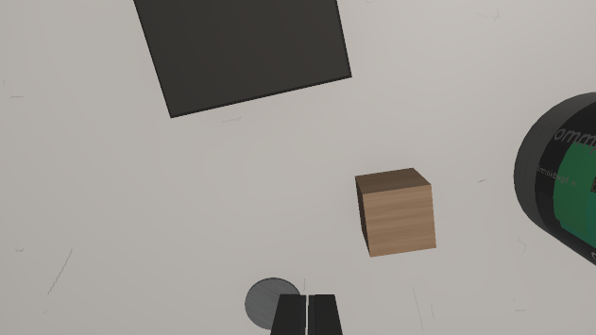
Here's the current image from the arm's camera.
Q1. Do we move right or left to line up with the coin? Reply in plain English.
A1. Left for the coin.

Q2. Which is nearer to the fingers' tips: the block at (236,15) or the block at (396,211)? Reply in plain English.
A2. The block at (396,211) — that one's closer.

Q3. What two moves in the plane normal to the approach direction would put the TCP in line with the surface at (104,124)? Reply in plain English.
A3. You'd go 0.076 metres left and 0.068 metres up.

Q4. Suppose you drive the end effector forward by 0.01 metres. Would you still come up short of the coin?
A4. Yes.

